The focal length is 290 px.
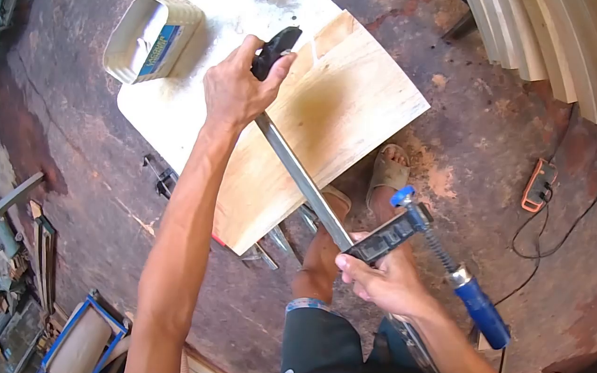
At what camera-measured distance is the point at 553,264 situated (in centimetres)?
88.2

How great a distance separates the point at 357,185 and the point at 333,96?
22.34 inches

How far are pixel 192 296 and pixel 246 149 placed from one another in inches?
12.23

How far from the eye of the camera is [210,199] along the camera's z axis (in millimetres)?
327

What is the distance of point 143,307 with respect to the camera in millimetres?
252

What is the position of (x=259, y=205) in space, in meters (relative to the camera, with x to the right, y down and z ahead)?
(-0.081, 0.038, 0.603)

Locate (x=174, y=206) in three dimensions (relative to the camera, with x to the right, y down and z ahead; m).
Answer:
(-0.142, 0.019, 0.311)

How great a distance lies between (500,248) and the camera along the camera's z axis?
3.126 ft

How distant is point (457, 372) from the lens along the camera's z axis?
24.9 centimetres

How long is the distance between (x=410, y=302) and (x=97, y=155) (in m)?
1.496

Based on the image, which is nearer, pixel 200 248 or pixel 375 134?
pixel 200 248

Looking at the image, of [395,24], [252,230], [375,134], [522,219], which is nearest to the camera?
[375,134]

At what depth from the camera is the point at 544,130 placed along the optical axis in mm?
731

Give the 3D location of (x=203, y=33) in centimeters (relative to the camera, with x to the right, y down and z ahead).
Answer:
(-19.5, -31.1, 50.0)

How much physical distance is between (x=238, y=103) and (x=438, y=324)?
1.108 feet

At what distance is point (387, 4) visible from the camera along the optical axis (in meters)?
0.735

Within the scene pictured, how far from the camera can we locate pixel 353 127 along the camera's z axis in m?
0.488

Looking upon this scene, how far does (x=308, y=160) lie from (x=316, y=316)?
0.326 m

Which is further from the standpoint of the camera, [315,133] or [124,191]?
[124,191]

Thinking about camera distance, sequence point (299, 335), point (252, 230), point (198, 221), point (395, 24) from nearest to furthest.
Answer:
point (198, 221)
point (299, 335)
point (252, 230)
point (395, 24)

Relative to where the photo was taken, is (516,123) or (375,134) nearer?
(375,134)

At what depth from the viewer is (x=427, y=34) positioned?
75.1cm

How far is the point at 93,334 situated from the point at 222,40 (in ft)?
7.261
